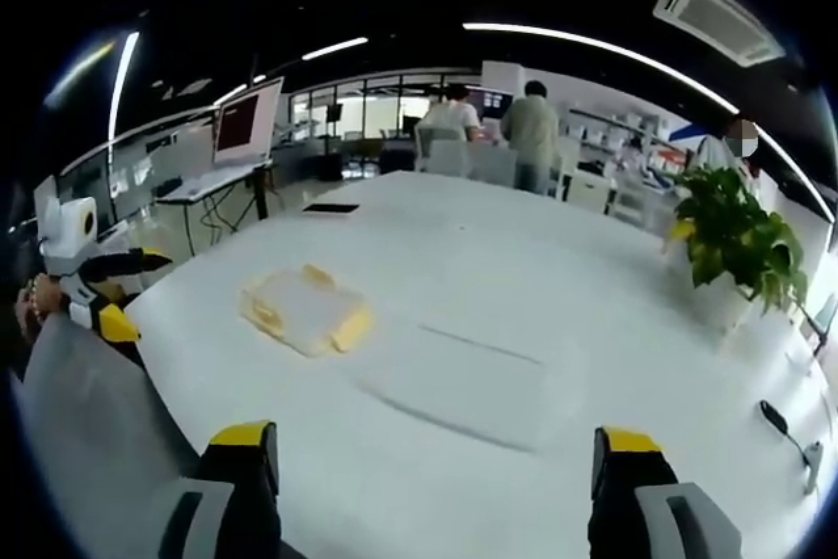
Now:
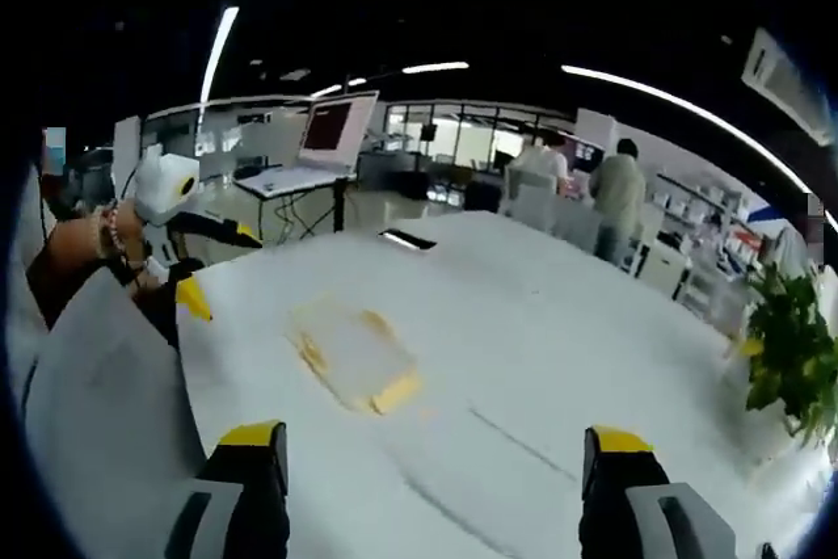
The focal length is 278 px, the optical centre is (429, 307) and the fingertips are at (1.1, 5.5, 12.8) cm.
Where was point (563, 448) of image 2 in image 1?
[524, 342]
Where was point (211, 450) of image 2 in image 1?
[202, 449]
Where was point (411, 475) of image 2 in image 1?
[384, 396]
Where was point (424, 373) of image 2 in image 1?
[374, 307]
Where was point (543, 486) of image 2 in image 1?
[515, 376]
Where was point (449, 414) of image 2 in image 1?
[406, 335]
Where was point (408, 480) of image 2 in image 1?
[382, 400]
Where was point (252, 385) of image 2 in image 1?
[217, 369]
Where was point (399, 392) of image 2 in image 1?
[356, 328]
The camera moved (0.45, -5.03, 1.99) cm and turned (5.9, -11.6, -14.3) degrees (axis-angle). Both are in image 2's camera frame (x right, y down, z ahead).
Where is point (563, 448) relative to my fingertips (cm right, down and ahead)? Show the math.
Match in image 1: (524, 342)
Lens distortion: too large to triangulate
Estimated depth ≈ 25.6 cm
Right of the camera ≈ 14.9 cm
Down from the camera ≈ 15.7 cm
Offset = (right, down, depth) - fingertips = (14.9, 15.7, 25.6) - (1.1, 5.5, 12.8) = (13.8, 10.2, 12.8) cm
If I closed now, would that point be between the fingertips? no
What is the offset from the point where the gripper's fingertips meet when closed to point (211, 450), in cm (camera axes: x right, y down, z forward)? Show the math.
Match in image 1: (202, 449)
Lens distortion: too large to triangulate
Estimated depth ≈ 18.0 cm
Right of the camera ≈ -21.1 cm
Down from the camera ≈ 13.9 cm
Offset = (right, down, depth) - fingertips = (-21.1, 13.9, 18.0) - (1.1, 5.5, 12.8) = (-22.2, 8.4, 5.2) cm
If I closed now, would that point be between the fingertips? no
